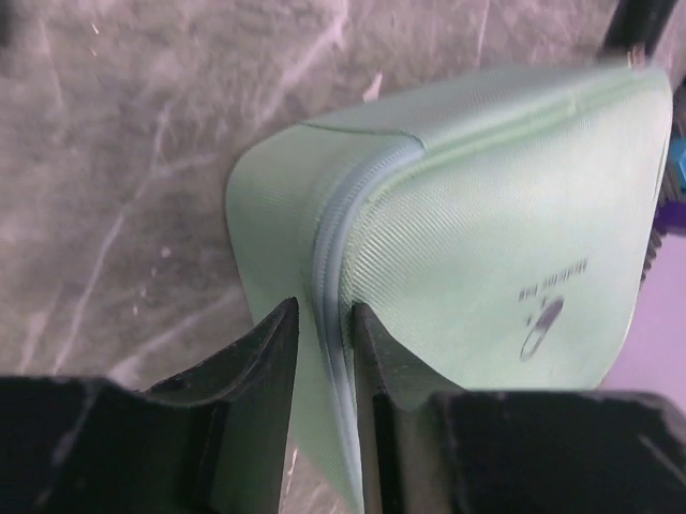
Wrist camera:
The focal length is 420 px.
How far from the camera would you say the point at 463,298 is?
Options: 10.5 cm | 16.6 cm | 26.2 cm
16.6 cm
I'm trying to figure out if the point at 640,148 or the point at 683,333 is closer to the camera. Which?
Options: the point at 640,148 | the point at 683,333
the point at 640,148
Between the point at 646,379 and the point at 256,23, which is at greater depth?
Options: the point at 646,379 | the point at 256,23
the point at 646,379
